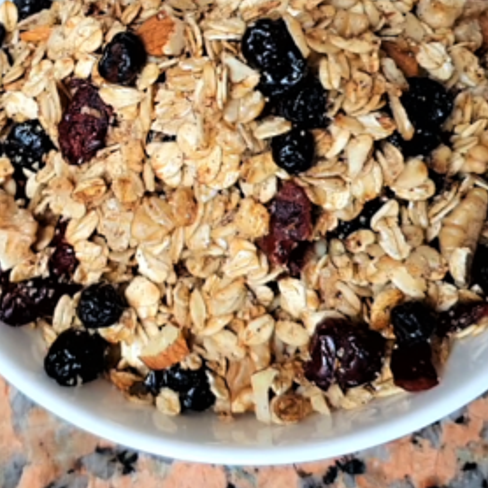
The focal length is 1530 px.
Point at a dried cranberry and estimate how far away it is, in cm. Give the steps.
Pixel: (287, 223)
Endpoints: (278, 265), (295, 183)
Span in the image = sqrt((295 - 278)**2 + (265 - 183)**2) = 84 px
Real span ~ 1.5 cm
Distance from the camera = focal length * real span / span in the image = 1530 * 1.5 / 84 = 27.3 cm
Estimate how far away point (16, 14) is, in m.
0.322
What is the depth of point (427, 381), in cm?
26.9
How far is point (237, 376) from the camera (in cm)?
28.4
